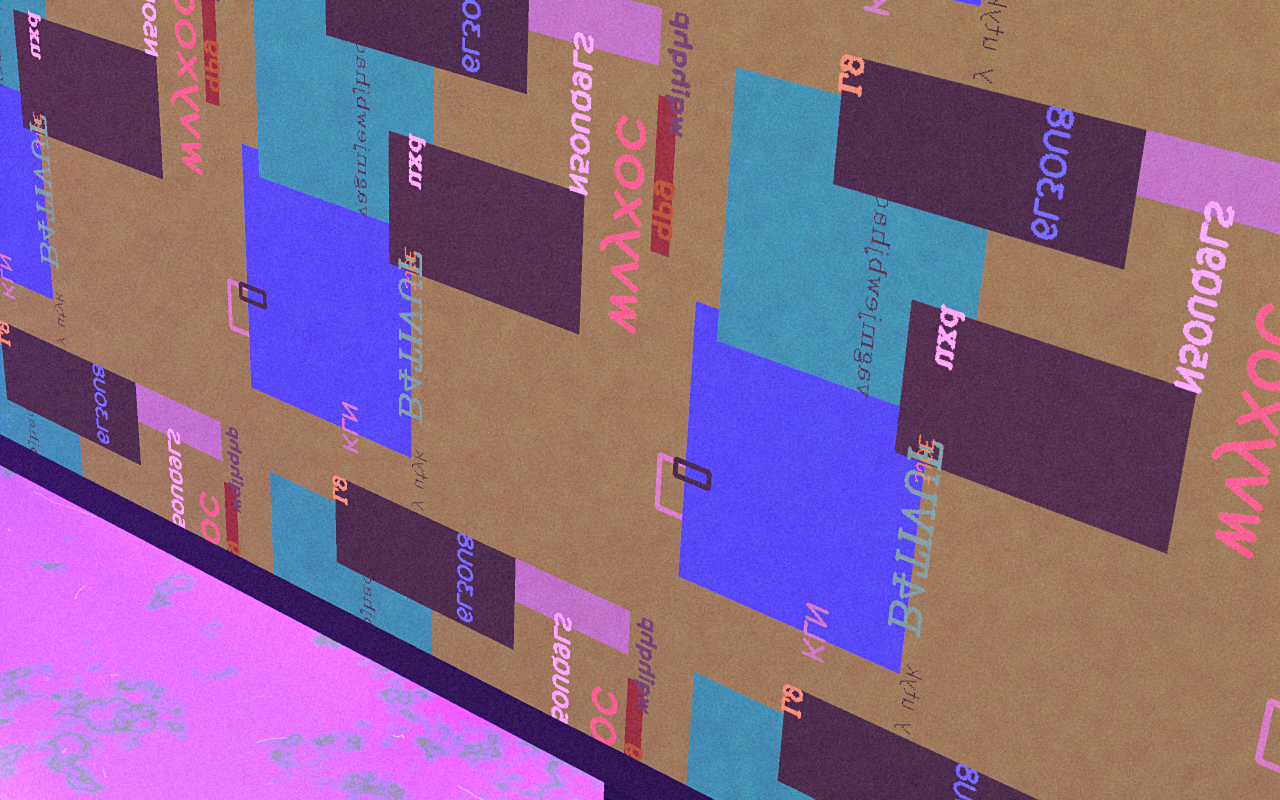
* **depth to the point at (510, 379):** 441 mm
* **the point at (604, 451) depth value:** 429 mm
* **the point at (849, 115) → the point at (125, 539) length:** 556 mm
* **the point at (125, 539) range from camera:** 847 mm
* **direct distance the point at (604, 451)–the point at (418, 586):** 78 mm
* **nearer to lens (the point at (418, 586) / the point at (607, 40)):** the point at (607, 40)
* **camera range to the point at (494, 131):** 420 mm
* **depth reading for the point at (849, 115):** 364 mm
